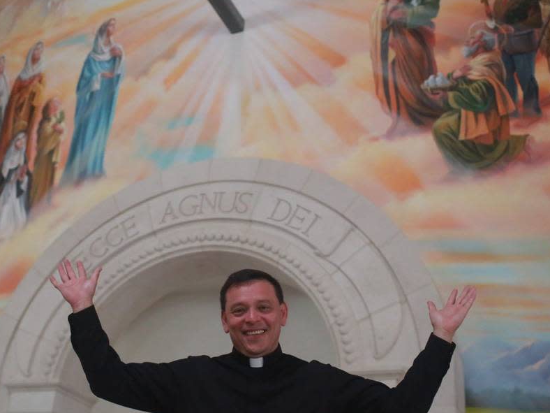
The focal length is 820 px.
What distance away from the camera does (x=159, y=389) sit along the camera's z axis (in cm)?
239

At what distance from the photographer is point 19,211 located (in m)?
7.00

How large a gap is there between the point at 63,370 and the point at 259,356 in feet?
13.3

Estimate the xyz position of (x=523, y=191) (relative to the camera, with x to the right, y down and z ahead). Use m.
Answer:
(1.57, -0.10, 5.24)

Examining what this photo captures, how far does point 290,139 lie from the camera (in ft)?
20.3

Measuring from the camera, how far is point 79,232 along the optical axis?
21.4ft

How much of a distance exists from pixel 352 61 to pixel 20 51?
3647 millimetres

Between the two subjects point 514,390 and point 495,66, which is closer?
point 514,390

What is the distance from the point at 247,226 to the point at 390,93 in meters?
1.40

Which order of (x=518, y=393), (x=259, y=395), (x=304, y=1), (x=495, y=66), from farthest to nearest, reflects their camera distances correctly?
(x=304, y=1)
(x=495, y=66)
(x=518, y=393)
(x=259, y=395)

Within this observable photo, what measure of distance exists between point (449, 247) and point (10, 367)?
3.39 m

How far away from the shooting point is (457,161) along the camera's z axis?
5.53 metres

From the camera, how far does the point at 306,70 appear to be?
6445mm

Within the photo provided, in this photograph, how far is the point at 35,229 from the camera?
6.81 meters

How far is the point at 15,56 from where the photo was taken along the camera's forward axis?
8106 millimetres

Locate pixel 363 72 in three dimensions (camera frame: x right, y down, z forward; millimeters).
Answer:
(659, -1002, 6184)

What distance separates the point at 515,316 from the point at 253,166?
2.21 meters

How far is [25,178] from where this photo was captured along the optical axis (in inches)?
281

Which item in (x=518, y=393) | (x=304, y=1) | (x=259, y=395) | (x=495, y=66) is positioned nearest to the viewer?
(x=259, y=395)

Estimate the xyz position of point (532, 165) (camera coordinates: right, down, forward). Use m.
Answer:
(1.64, -0.26, 5.29)

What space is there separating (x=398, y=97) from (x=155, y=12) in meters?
2.69

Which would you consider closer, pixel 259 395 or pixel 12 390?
pixel 259 395

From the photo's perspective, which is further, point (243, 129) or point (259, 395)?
point (243, 129)
